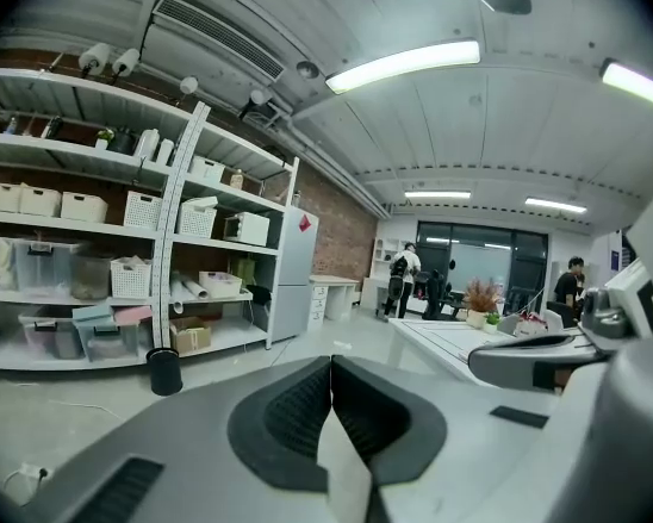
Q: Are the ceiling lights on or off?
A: They are on
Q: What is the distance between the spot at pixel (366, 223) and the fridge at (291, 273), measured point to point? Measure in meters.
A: ~3.19 metres
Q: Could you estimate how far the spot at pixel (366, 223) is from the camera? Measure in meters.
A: ~4.55 metres
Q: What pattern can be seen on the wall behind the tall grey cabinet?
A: It has a pattern of reddish-brown bricks.
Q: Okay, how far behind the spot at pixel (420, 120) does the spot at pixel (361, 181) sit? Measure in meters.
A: ~1.72 metres
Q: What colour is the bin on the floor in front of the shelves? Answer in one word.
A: Black
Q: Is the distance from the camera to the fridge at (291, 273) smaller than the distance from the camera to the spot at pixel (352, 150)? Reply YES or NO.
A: YES
